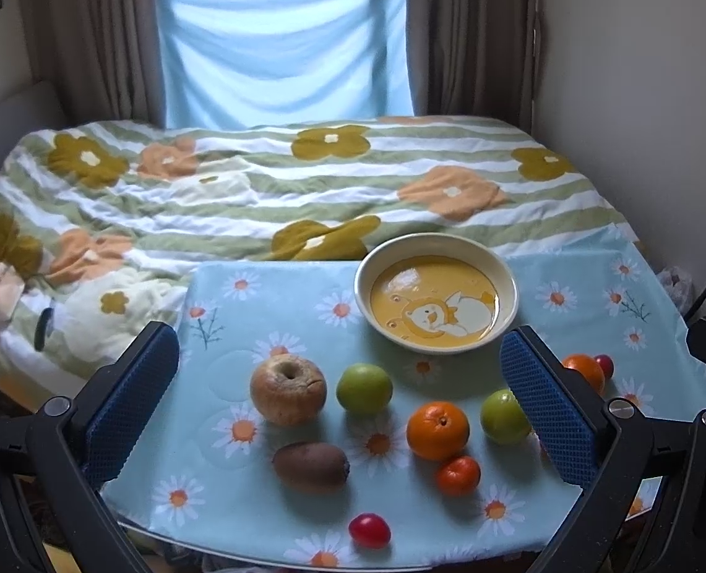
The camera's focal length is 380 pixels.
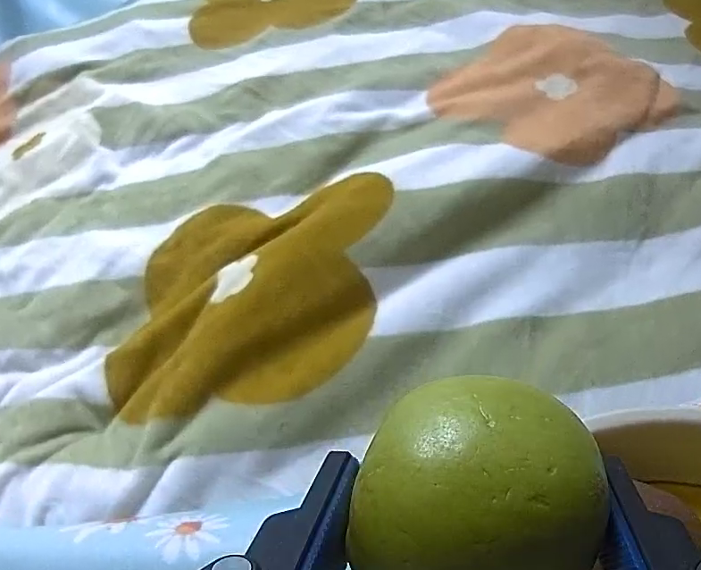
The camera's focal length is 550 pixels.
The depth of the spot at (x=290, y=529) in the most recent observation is 0.09 m.
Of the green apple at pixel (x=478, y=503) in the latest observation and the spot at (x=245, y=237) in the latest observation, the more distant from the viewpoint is the spot at (x=245, y=237) in the latest observation.
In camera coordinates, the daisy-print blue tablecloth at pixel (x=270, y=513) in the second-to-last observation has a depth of 0.29 m.
